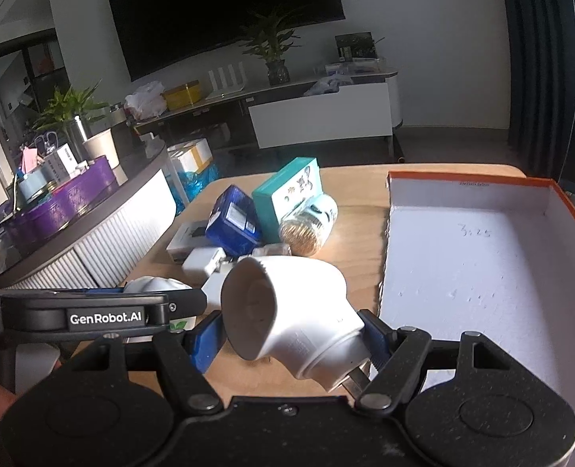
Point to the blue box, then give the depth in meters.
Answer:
(234, 220), 0.309 meters

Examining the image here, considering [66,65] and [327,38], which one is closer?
[327,38]

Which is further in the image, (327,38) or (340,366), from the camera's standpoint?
(327,38)

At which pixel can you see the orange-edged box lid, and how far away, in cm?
(486,268), 23.4 cm

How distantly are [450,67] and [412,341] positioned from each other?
160.7cm

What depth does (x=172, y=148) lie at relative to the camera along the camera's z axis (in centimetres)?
137.9

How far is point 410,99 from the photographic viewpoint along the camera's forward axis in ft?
4.452

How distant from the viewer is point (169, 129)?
1.469 meters

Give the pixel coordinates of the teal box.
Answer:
[291,200]

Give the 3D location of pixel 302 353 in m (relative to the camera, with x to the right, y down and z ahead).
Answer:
(0.005, 0.042, 0.098)

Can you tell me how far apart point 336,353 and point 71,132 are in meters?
0.889

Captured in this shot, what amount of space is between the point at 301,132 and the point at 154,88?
937 mm

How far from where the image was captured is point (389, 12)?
42.59 inches

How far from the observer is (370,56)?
121.8 cm

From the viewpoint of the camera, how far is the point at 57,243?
42.2 centimetres

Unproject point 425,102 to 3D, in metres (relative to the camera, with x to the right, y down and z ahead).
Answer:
(0.729, -0.706, 1.340)

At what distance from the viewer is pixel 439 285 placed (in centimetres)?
23.5

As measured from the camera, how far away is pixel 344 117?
1.104 m

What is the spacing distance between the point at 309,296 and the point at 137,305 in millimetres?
70

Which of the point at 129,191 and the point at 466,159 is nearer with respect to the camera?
the point at 129,191
